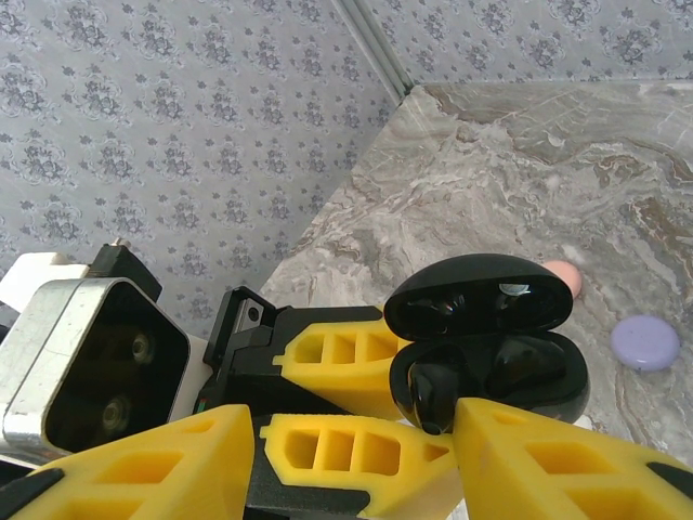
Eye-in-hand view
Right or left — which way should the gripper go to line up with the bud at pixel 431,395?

right

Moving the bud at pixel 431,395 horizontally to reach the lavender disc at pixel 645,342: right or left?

right

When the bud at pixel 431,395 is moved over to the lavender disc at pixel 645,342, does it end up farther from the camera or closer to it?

farther

